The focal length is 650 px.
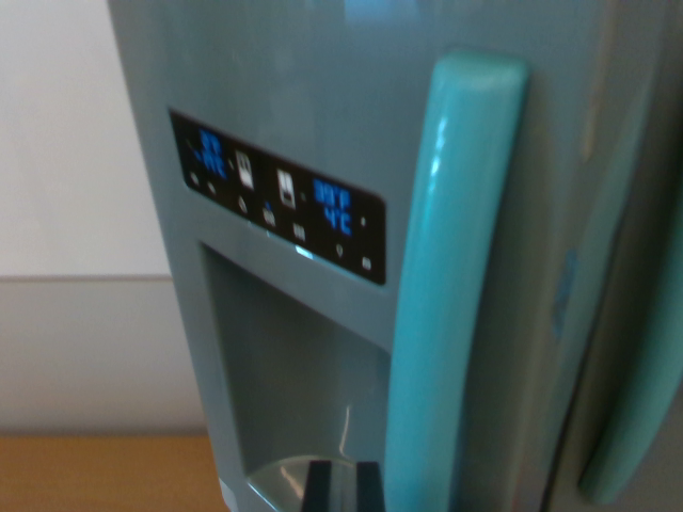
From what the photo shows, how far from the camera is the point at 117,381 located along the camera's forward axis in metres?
0.619

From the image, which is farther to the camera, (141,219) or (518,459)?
(141,219)

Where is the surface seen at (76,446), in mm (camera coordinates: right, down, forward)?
(-256, 174, 624)

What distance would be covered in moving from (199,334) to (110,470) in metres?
0.366

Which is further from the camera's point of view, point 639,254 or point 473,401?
point 639,254

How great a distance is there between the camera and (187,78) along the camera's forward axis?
0.692 ft

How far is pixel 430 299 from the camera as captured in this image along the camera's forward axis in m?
0.153

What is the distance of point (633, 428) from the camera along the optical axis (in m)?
0.280

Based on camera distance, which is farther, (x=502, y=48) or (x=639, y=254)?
(x=639, y=254)

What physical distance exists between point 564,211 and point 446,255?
1.09 inches

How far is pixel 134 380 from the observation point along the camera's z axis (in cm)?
61.9

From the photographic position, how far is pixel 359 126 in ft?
0.553

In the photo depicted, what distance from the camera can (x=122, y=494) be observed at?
57.5 cm

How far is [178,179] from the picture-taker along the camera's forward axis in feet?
0.804

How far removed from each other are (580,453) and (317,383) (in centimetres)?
13.1

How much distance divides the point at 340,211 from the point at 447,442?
2.75 inches

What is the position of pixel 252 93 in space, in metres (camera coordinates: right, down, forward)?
(-0.027, -0.050, 0.191)

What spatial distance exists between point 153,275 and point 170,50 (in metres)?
0.393

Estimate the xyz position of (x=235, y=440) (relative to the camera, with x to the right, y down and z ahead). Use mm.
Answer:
(-56, 89, 328)

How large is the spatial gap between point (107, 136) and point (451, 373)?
435 mm

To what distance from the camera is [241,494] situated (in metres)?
0.351

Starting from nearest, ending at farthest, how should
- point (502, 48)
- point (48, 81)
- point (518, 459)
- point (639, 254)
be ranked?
point (502, 48) < point (518, 459) < point (639, 254) < point (48, 81)

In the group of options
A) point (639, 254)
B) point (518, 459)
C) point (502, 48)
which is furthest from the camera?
point (639, 254)
